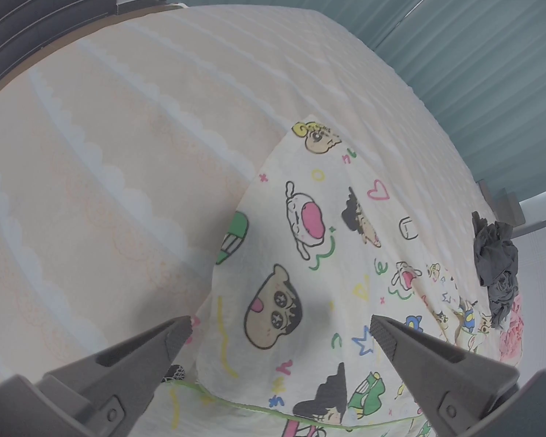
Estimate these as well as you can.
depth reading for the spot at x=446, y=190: 14.5 inches
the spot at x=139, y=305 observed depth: 3.4 inches
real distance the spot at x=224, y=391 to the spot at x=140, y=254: 3.6 inches
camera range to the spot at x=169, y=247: 4.1 inches
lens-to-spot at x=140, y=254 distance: 3.8 inches
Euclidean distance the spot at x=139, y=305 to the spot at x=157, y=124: 5.2 inches
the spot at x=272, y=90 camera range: 7.9 inches
